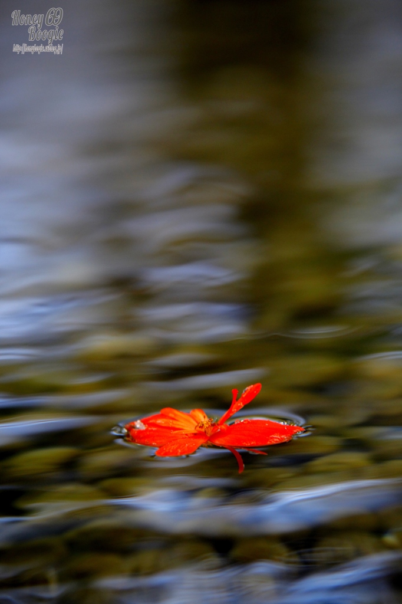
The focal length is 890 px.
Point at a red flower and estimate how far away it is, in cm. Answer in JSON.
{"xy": [208, 430], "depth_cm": 31.4}
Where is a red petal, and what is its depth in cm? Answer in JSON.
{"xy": [254, 433], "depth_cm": 31.0}
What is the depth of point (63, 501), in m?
0.286
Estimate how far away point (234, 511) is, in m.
0.274
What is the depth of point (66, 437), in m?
0.326
